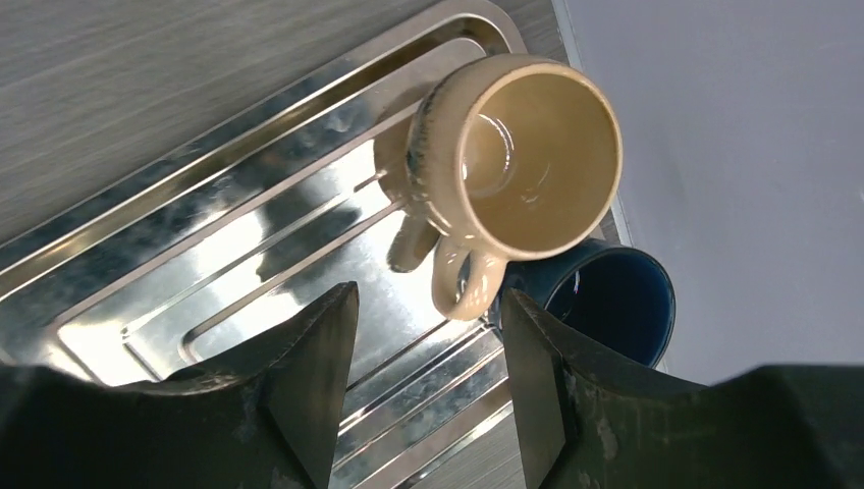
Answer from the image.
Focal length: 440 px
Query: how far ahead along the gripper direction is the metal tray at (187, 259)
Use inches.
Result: 2.5 in.
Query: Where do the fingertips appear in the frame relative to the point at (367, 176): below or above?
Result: Below.
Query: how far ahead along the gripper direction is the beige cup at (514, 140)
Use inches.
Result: 5.3 in.
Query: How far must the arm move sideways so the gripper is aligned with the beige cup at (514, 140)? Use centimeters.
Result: 5.0 cm to the right.
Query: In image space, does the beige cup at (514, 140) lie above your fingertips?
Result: Yes.
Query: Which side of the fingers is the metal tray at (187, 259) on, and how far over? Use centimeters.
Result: 13.2 cm to the left.
